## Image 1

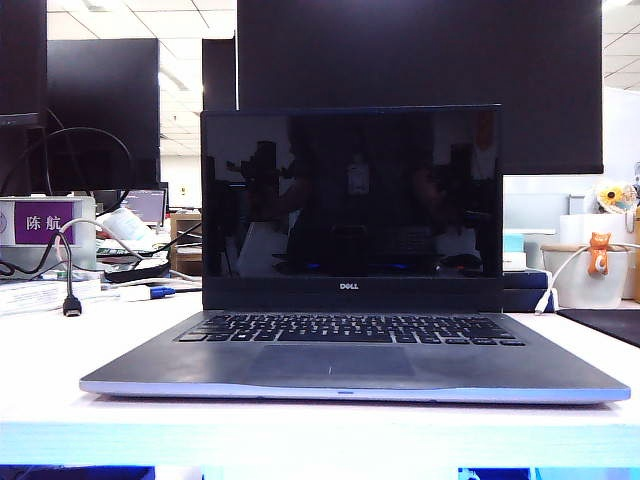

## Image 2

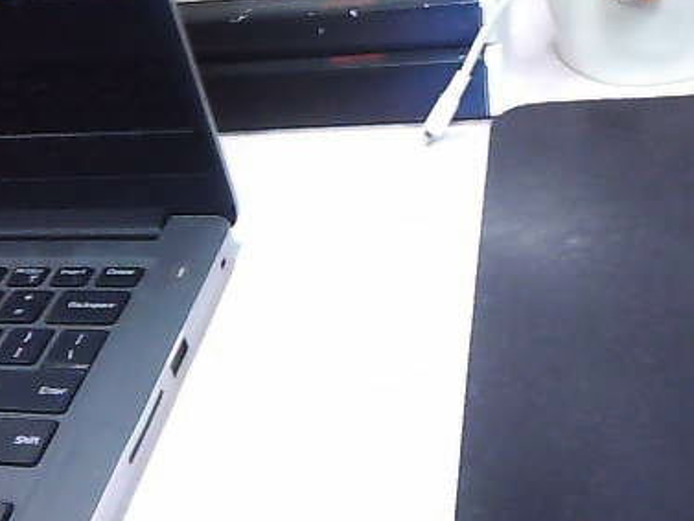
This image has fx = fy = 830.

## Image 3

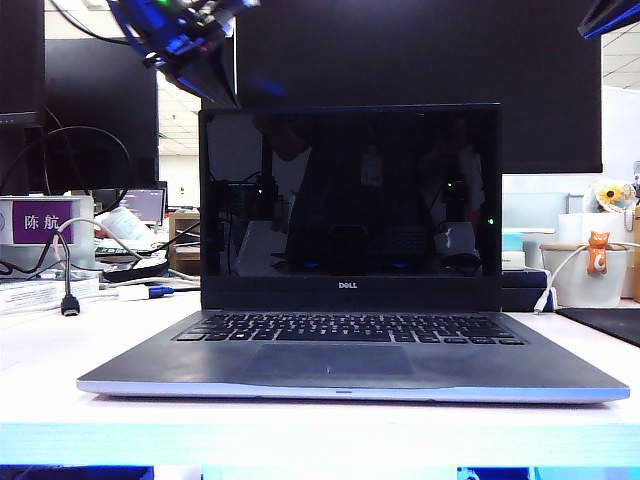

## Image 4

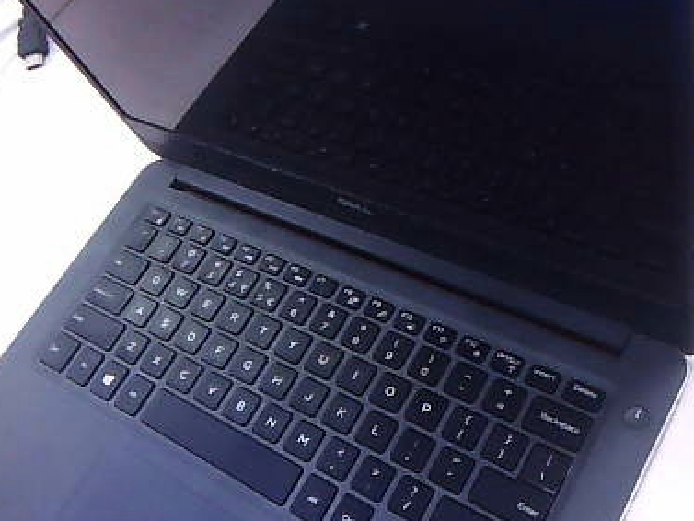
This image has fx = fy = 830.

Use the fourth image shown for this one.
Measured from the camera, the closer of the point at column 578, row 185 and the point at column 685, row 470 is the point at column 578, row 185.
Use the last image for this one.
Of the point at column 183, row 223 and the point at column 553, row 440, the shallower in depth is the point at column 553, row 440.
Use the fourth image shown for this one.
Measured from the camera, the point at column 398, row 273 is 402 mm away.
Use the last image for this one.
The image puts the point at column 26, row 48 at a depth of 611 mm.
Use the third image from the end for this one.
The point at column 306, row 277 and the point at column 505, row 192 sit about 83 mm from each other.
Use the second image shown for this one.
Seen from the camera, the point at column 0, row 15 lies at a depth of 271 mm.
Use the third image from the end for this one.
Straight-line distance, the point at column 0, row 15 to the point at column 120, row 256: 87 mm.
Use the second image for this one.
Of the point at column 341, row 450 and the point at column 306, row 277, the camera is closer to the point at column 341, row 450.
